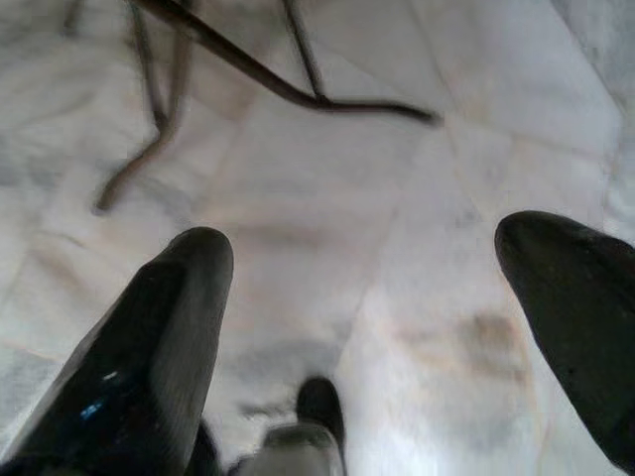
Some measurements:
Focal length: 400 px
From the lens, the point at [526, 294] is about 0.091 m away.
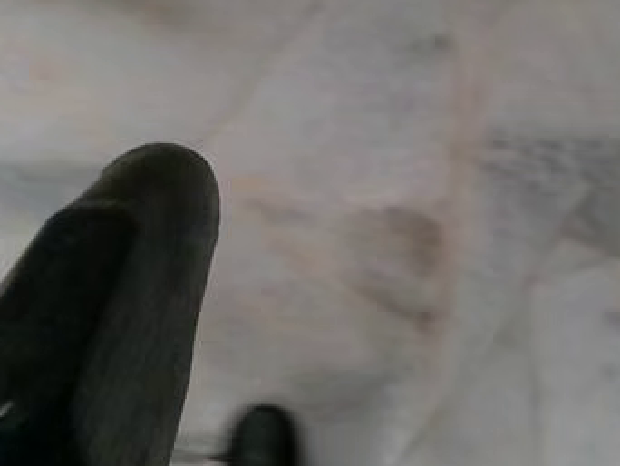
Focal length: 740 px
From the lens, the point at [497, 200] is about 0.665 m away.
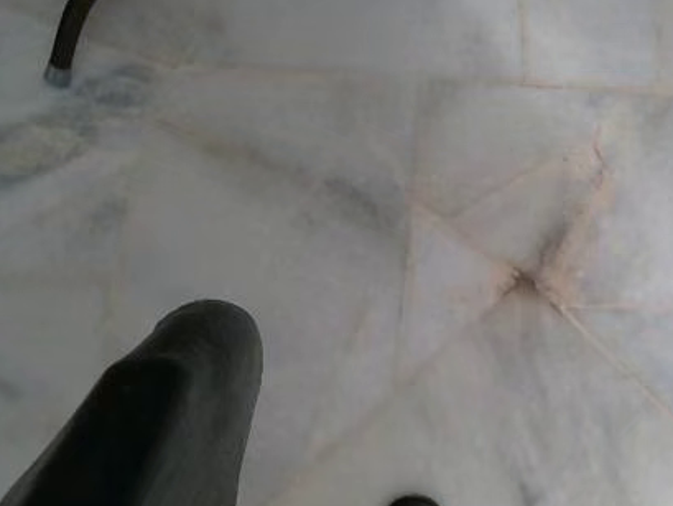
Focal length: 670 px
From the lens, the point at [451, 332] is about 0.661 m away.
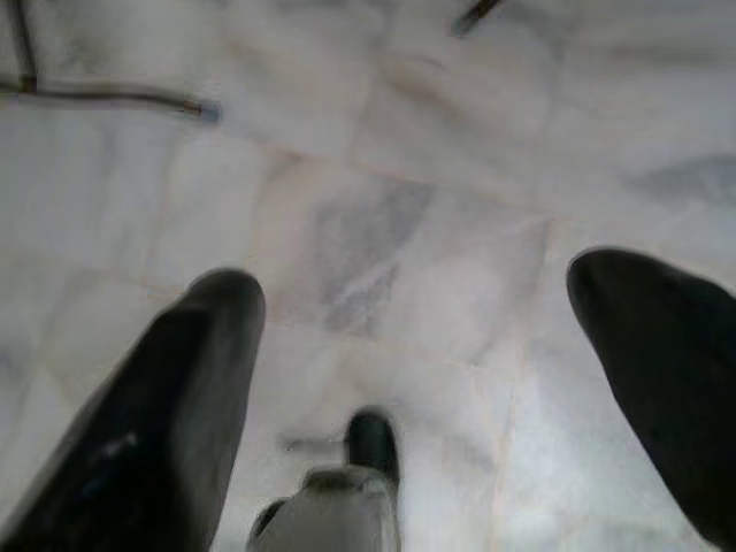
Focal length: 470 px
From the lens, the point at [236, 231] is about 0.698 m away.
